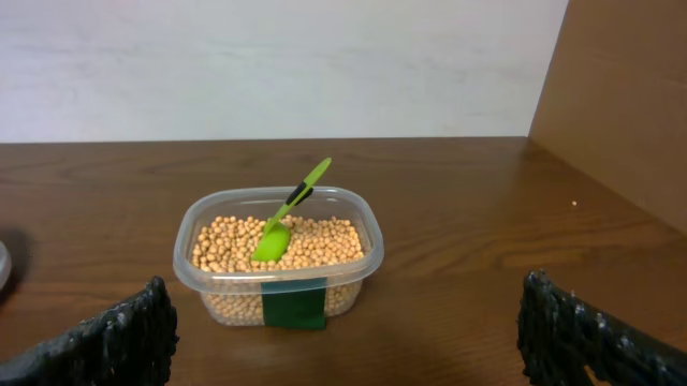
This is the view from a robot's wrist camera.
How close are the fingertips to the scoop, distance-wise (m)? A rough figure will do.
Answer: Distance from the fingertips to the scoop: 0.22 metres.
